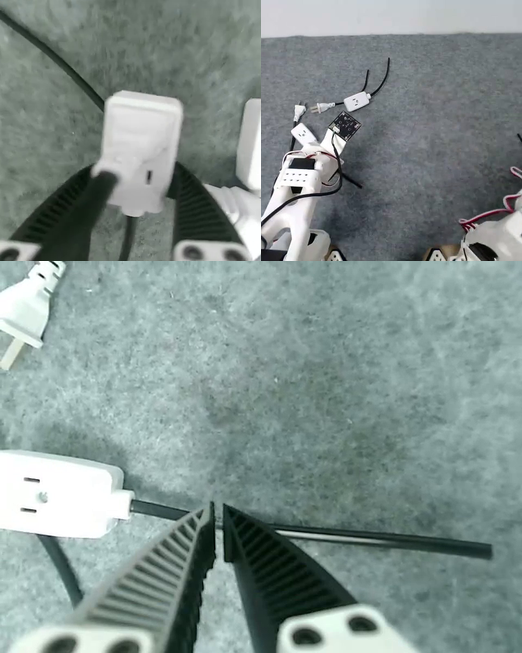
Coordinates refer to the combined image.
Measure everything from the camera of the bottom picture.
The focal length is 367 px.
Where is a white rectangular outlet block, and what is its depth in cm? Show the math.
Position in the image: (54, 493)
Endpoints: (58, 536), (69, 457)
Size in pixels = sqrt((69 - 58)**2 + (536 - 457)**2) = 80 px
Physical size ~ 3.1 cm
Depth = focal length * physical size / size in pixels = 367 * 3.1 / 80 = 14.2 cm
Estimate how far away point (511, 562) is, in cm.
12.7
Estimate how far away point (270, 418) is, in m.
0.144
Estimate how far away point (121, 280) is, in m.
0.156
